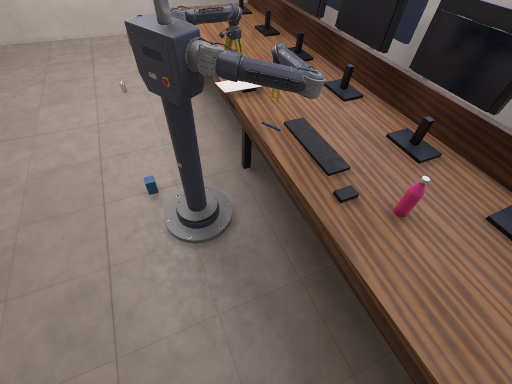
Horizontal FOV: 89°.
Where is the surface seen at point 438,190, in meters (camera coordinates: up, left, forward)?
(0.008, -0.974, 1.388)

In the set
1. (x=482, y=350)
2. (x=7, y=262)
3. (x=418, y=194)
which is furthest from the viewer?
(x=7, y=262)

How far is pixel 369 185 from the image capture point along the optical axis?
4.557 feet

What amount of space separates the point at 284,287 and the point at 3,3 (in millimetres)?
5553

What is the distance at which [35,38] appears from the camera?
4209 millimetres

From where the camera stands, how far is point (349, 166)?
144.8cm

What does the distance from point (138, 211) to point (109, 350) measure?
0.995 m

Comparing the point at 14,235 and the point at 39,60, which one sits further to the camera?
the point at 39,60

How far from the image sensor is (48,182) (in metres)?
2.292

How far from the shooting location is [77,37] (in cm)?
441.4

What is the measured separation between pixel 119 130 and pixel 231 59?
224.1 centimetres

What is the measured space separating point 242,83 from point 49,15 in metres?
4.230

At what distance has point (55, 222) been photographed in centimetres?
202.8

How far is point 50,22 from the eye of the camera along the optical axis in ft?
13.608

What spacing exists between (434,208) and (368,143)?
0.541m

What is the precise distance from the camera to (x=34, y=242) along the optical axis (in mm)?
1908

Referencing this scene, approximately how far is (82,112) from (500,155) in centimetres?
376.9

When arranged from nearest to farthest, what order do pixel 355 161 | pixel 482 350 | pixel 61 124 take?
pixel 482 350 < pixel 355 161 < pixel 61 124

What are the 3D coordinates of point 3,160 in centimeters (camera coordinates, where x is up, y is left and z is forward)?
(29.6, 237.4, 244.4)

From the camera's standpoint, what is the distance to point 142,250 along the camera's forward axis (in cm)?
190.6

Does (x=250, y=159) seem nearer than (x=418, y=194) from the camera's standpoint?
No

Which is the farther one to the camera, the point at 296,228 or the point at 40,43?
the point at 40,43

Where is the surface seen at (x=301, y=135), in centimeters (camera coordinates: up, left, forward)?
(35.1, -28.3, 161.6)
